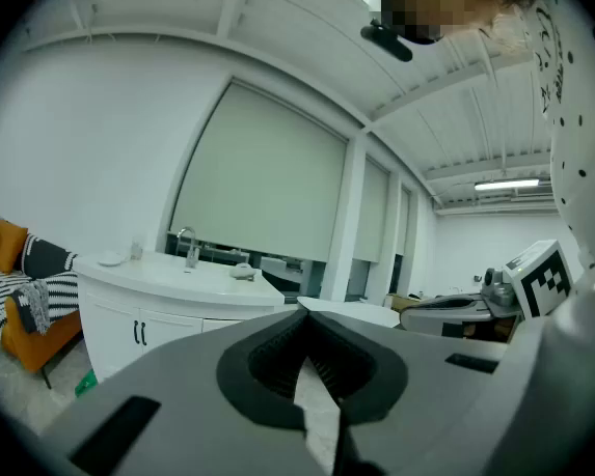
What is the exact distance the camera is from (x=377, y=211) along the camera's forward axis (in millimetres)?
2228

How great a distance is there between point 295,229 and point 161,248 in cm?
116.8

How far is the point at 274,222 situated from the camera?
4.750 ft

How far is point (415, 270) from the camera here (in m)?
2.640

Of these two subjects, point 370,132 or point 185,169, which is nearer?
point 185,169

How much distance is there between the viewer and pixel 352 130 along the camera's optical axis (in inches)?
67.06

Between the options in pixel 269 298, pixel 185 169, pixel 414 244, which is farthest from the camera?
pixel 414 244

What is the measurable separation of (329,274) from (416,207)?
97.98 inches

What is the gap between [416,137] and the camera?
1751mm

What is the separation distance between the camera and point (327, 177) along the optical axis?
1727 millimetres

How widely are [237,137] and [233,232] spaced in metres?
0.872

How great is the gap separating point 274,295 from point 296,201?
3.335 ft

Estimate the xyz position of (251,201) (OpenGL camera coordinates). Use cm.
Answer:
(-40.4, 32.0, -133.7)

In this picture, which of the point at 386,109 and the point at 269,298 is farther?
the point at 386,109

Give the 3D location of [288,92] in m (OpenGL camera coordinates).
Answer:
(-0.116, 1.554, -1.308)

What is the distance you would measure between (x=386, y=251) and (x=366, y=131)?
5.878 feet

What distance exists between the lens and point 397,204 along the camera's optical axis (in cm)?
221.0

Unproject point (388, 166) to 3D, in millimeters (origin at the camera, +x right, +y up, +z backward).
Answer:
(1524, 1204, -2245)

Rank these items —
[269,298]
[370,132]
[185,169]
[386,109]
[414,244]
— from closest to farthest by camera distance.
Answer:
[269,298], [185,169], [386,109], [370,132], [414,244]

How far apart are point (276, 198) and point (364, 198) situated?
4.365ft

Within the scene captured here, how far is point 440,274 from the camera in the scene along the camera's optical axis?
10.015 ft

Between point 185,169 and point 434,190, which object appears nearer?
point 185,169

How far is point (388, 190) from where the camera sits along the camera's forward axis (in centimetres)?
235.7
